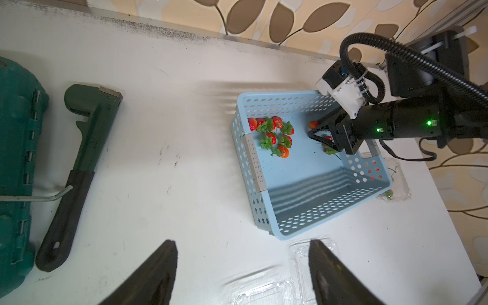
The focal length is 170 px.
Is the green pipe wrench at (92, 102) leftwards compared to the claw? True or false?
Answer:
True.
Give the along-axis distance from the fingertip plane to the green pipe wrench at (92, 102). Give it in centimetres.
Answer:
18.4 centimetres.
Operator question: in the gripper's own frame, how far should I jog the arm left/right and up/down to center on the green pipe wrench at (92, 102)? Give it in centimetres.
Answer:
Left: 21.5 centimetres; up: 3.7 centimetres.
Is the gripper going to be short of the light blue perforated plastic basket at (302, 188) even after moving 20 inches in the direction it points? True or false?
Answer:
False.
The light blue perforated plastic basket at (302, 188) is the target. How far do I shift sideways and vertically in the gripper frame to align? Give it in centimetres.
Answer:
Right: 12.4 centimetres; down: 13.8 centimetres.
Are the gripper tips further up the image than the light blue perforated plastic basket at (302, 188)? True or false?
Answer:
False.
